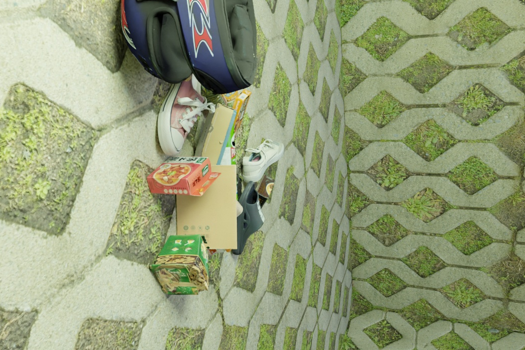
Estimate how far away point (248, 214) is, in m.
1.340
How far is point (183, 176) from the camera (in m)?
1.007
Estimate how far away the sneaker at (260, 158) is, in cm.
153.5
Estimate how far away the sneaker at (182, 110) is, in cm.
107.1
